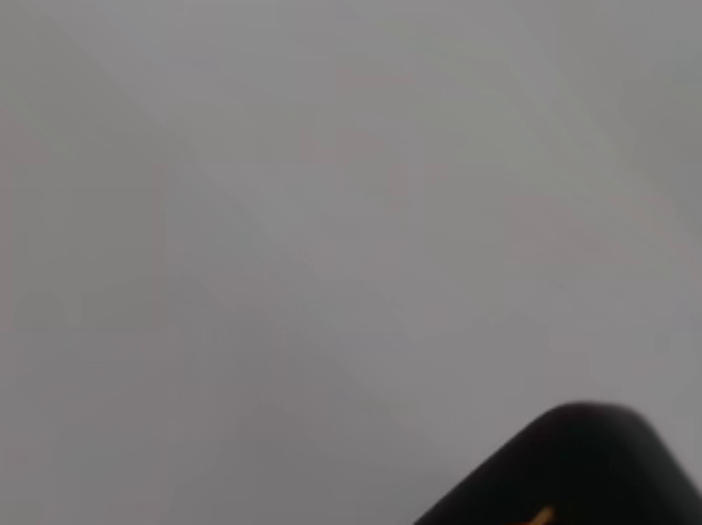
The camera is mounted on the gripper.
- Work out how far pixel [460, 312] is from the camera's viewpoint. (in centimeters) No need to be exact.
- About 34 centimeters.
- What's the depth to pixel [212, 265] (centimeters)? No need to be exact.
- Maybe 32 centimeters.
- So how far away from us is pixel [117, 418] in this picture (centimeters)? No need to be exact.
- Somewhere near 28 centimeters.
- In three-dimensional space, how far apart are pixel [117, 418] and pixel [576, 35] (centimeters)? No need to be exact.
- Looks like 20 centimeters.
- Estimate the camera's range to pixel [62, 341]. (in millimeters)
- 289 millimeters.
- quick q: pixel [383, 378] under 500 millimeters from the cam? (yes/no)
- Yes
